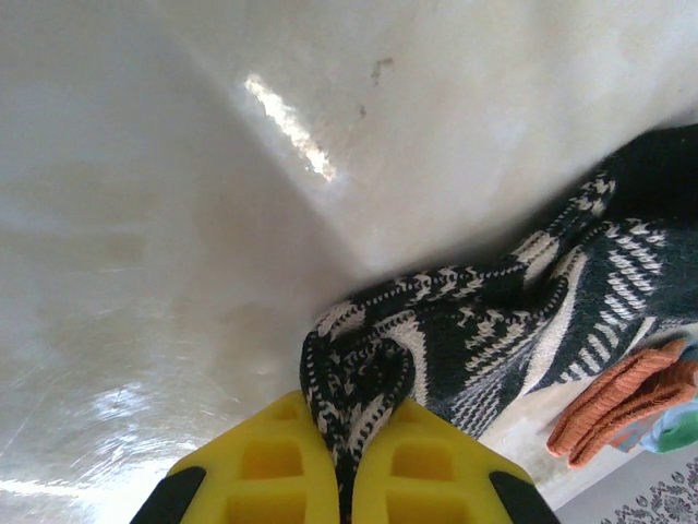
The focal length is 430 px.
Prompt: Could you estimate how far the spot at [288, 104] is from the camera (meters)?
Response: 0.055m.

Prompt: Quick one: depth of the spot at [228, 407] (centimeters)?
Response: 9.3cm.

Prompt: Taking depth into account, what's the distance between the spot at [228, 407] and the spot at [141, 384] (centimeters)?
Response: 2.2cm.

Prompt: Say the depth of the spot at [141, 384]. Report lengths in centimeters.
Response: 7.7cm.

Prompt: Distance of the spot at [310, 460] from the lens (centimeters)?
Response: 6.7cm.

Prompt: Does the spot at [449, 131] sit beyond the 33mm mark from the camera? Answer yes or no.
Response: Yes.

